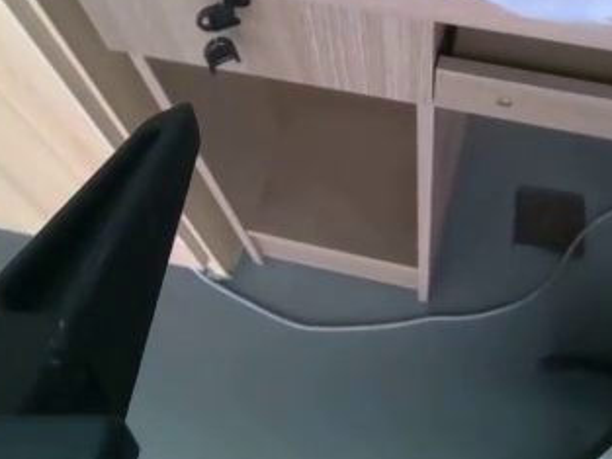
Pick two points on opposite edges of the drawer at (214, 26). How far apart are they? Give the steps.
Physical span: about 28.9 cm
Edge pixels: (83, 5), (432, 63)
Span in pixels = sqrt((432 - 83)^2 + (63 - 5)^2) = 354 px
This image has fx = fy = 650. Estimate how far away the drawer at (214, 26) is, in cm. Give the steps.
Distance = focal length * physical span / span in pixels = 650 * 28.9 / 354 = 53.1 cm
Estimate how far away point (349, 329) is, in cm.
101.0
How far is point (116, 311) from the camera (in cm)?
9.3
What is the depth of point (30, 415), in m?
0.071
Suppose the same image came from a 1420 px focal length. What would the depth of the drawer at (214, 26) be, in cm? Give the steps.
Distance = focal length * physical span / span in pixels = 1420 * 28.9 / 354 = 115.9 cm
